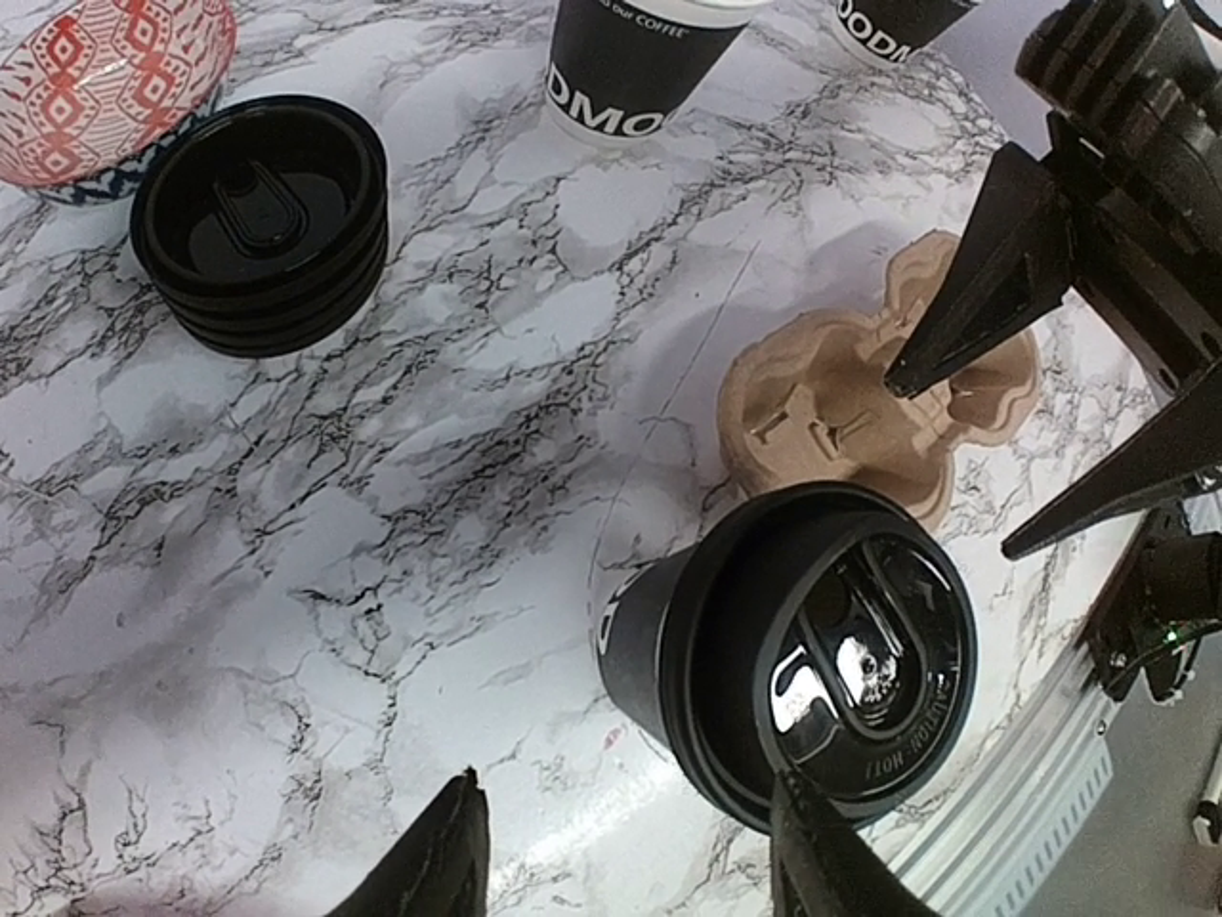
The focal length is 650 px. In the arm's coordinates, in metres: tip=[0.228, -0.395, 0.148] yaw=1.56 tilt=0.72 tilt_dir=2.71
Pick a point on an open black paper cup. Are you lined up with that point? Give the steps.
Open black paper cup: pixel (640, 58)
Where the gripper would land if lowered straight down: (501, 699)
Offset right in the picture ≈ 0.034 m
Offset up in the picture ≈ 0.239 m
Picture right, in the arm's axes = (cos(yaw), sin(yaw)) = (cos(1.56), sin(1.56)) = (0.011, 1.000)
Picture up, in the arm's axes = (-sin(yaw), cos(yaw)) = (-1.000, 0.011)
Move = offset right × picture right + offset up × picture up = 0.034 × (0.011, 1.000) + 0.239 × (-1.000, 0.011) = (-0.239, 0.037) m
Goal = tip + move = (0.228, -0.395) + (-0.239, 0.037) = (-0.011, -0.358) m
Length of the move = √((-0.239)² + 0.037²) = 0.242 m
Lined up (within 0.02 m)? 0.242 ≥ 0.02, so no
